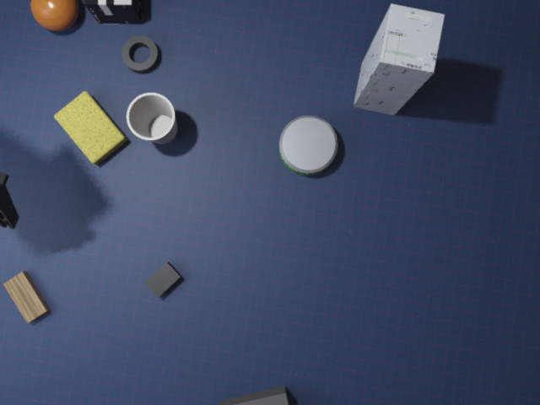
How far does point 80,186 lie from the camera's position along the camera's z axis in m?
0.867

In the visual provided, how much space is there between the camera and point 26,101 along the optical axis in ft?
2.878

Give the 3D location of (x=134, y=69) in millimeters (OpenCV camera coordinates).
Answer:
(-202, -199, 861)

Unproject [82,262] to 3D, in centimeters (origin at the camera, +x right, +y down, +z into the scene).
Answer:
(-27.9, 9.0, 85.8)

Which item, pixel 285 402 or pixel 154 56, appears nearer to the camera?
pixel 285 402

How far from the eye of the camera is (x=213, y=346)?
33.41 inches

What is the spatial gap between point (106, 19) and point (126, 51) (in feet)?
0.194

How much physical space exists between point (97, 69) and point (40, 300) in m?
0.356

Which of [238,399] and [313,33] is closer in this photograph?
[238,399]

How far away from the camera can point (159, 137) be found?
0.788m

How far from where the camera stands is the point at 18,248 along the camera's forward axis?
86.0 centimetres

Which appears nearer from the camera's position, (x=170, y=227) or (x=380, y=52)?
(x=380, y=52)

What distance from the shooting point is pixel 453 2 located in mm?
888

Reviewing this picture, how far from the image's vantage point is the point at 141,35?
2.839ft

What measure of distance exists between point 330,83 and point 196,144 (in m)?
0.224

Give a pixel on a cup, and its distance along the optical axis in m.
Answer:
(152, 118), 0.869 m

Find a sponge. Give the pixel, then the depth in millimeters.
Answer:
(91, 128), 846 millimeters

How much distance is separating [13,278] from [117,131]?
263 millimetres

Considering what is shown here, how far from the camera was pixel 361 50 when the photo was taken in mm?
883
